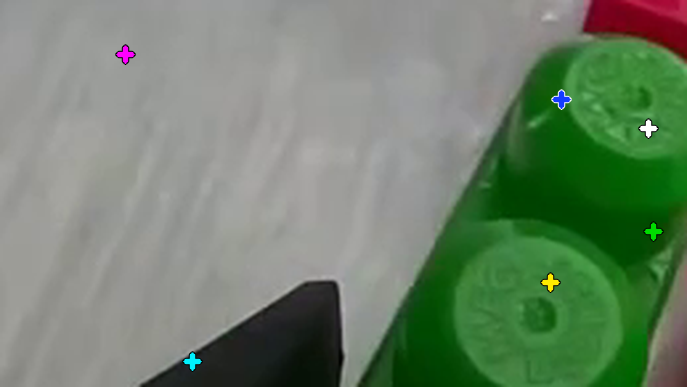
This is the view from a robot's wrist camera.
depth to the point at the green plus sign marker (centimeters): 11.2
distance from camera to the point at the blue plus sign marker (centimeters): 11.1
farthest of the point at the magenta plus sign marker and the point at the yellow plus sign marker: point at the magenta plus sign marker
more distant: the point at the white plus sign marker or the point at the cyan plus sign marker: point at the white plus sign marker
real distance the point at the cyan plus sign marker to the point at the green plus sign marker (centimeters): 6.4
